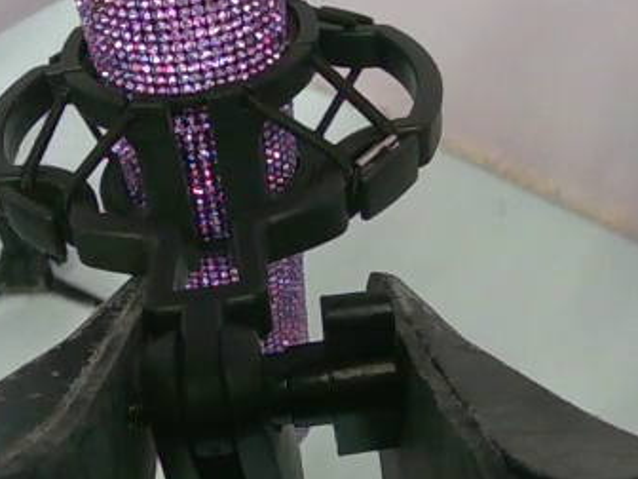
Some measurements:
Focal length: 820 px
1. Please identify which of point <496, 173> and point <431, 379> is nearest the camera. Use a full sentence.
In the depth comparison of point <496, 173> and point <431, 379>, the closer one is point <431, 379>.
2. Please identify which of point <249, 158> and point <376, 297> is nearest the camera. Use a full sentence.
In the depth comparison of point <249, 158> and point <376, 297>, the closer one is point <376, 297>.
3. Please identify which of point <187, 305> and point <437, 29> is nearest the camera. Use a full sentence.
In the depth comparison of point <187, 305> and point <437, 29>, the closer one is point <187, 305>.
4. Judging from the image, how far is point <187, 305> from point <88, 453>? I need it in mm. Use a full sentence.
Between point <187, 305> and point <88, 453>, the distance is 41 mm.
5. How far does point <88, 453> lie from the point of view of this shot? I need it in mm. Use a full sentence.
From the viewpoint of this photo, point <88, 453> is 80 mm away.
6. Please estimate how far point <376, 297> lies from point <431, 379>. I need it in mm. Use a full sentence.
The real-world distance between point <376, 297> and point <431, 379> is approximately 33 mm.
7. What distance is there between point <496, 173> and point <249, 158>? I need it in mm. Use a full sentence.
The 3D distance between point <496, 173> and point <249, 158> comes to 542 mm.
